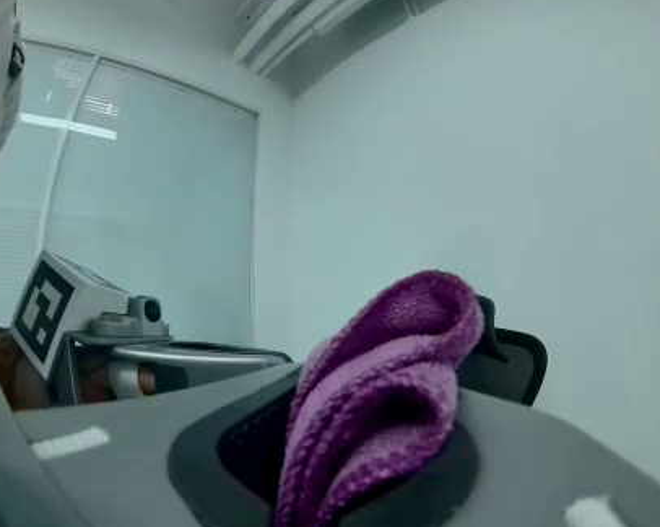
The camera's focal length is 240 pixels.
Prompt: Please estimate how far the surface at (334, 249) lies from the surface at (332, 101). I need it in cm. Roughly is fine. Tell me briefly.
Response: The surface at (334, 249) and the surface at (332, 101) are 111 centimeters apart.

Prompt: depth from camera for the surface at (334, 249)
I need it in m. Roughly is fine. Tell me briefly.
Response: The camera sees the surface at (334, 249) at a depth of 1.52 meters.

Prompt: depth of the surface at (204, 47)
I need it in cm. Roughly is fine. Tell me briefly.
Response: The camera is separated from the surface at (204, 47) by 135 centimeters.

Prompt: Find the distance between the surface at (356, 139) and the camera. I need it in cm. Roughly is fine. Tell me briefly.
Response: Relative to the camera, the surface at (356, 139) sits at a depth of 143 centimeters.

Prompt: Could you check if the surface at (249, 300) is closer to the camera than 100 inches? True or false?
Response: true

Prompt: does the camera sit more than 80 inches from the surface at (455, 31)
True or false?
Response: false

